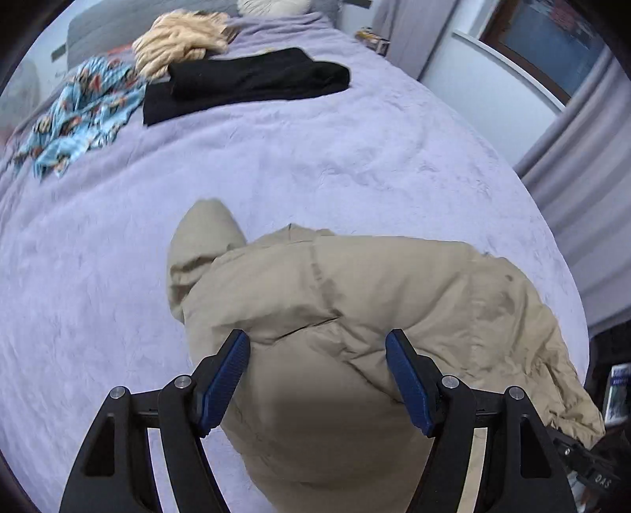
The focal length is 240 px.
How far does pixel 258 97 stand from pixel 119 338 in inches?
19.00

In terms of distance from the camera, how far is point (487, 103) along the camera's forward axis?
783 mm

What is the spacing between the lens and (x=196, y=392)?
68 millimetres

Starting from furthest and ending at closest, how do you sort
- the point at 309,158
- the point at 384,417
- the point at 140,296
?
1. the point at 309,158
2. the point at 140,296
3. the point at 384,417

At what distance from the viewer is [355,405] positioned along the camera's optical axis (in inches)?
4.75

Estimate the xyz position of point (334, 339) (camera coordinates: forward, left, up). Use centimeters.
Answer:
(13.2, -0.9, -3.8)

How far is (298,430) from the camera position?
0.119 m

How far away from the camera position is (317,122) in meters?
0.393

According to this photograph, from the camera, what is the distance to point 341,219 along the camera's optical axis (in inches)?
11.99

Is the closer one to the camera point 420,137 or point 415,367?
point 415,367

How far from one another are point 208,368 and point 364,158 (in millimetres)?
385

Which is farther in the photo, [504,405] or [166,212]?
[166,212]

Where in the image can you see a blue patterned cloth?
[79,115]

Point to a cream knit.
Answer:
[182,40]

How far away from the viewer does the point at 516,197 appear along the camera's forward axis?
16.87 inches

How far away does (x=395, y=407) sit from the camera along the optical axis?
0.122m

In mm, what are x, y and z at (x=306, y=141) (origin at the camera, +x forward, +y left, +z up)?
(364, 19, 211)

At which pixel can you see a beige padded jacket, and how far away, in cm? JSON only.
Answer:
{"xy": [355, 315], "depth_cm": 13.7}

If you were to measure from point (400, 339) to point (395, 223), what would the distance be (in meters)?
0.253

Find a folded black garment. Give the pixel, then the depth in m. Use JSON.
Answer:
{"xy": [252, 82], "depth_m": 0.402}

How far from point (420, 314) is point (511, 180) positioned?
0.594 metres

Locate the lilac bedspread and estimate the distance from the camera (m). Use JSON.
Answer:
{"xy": [315, 166], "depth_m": 0.342}
